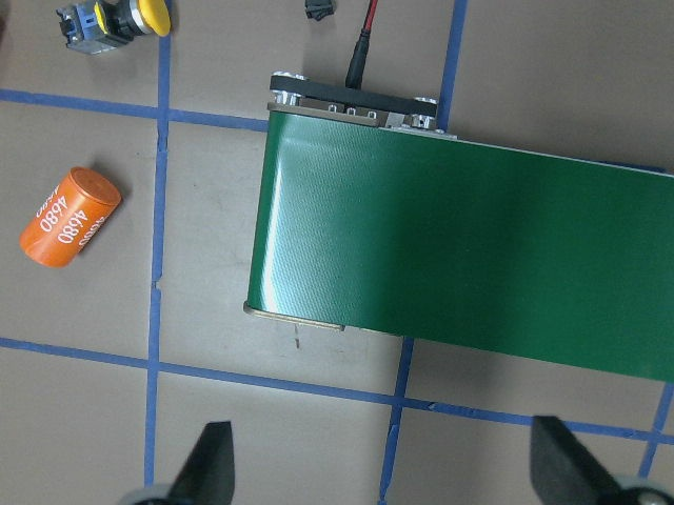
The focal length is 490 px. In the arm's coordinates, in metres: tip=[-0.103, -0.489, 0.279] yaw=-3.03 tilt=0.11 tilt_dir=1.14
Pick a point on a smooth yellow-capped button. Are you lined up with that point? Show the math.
Smooth yellow-capped button: at (155, 23)
Where the gripper would land: (374, 273)
Gap right in the image ≈ -0.170 m
Gap up in the image ≈ 0.192 m
Image right, in the arm's axes = (cos(yaw), sin(yaw)) = (cos(-3.03), sin(-3.03)) = (-0.994, -0.111)
Image up, in the arm's axes = (-sin(yaw), cos(yaw)) = (0.111, -0.994)
Move = gap right × image right + gap up × image up = -0.170 × (-0.994, -0.111) + 0.192 × (0.111, -0.994) = (0.190, -0.172) m
New position = tip + move = (-0.103, -0.489) + (0.190, -0.172) = (0.087, -0.661) m
Length of the move = √(0.190² + (-0.172)²) = 0.256 m
Lined up (within 0.02 m)? 0.256 ≥ 0.02, so no
